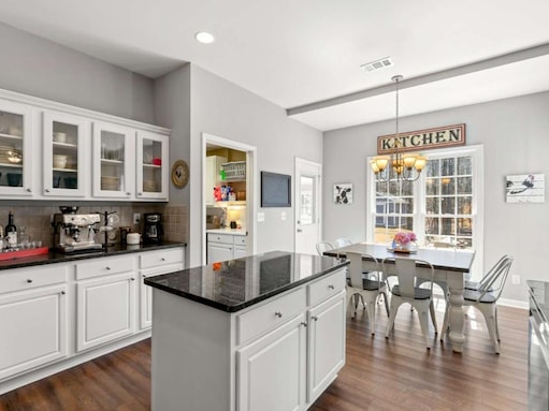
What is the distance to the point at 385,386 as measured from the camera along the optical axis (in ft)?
7.66

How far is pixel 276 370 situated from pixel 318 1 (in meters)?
2.58

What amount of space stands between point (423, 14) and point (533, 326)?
238 cm

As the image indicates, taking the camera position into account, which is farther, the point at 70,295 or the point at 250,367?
the point at 70,295

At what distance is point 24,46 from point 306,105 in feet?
11.6

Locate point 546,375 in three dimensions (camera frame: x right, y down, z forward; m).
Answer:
(1.00, 0.63, 1.18)

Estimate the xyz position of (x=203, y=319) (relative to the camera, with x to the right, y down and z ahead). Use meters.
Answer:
(-0.35, 0.55, 1.44)

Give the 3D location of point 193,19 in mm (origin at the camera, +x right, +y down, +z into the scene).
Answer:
(-694, -1584, 2554)

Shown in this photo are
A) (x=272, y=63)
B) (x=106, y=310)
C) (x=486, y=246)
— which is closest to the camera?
(x=106, y=310)

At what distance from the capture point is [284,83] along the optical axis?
12.9ft

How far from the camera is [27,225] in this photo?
2.64 meters

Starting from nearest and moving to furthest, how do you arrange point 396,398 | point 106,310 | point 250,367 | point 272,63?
point 250,367, point 396,398, point 106,310, point 272,63

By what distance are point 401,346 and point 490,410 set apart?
3.03 ft

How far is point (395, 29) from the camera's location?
2754mm

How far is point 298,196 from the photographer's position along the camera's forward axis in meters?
5.20

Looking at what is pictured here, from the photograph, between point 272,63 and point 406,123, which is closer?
point 272,63

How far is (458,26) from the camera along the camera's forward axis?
2.71 meters

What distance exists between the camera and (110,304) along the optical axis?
8.78 feet

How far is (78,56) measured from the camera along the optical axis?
303 cm

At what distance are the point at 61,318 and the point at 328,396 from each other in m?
2.16

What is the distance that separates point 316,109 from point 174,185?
2522mm

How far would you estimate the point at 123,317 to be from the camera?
2.78m

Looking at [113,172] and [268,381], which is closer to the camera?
[268,381]
